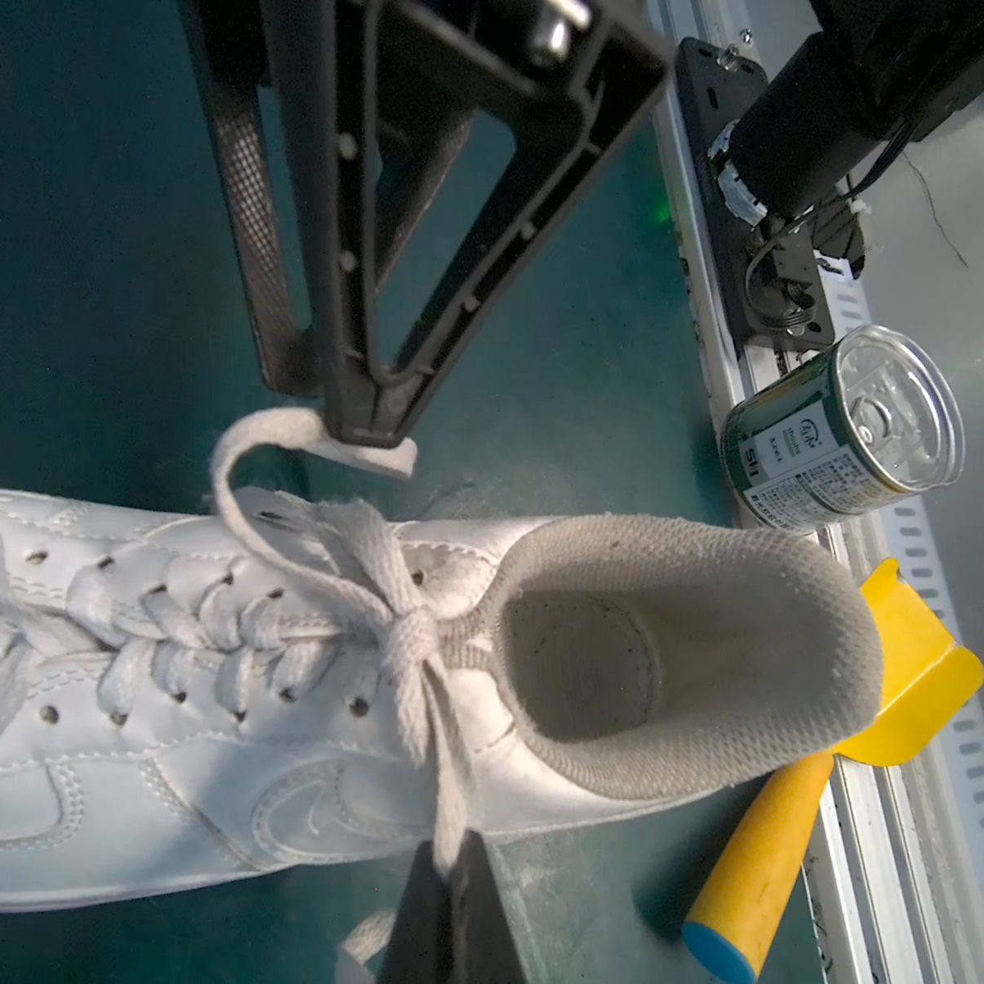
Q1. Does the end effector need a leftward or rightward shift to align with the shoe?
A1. Left.

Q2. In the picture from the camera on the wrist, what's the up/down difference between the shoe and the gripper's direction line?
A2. 1.4 cm up.

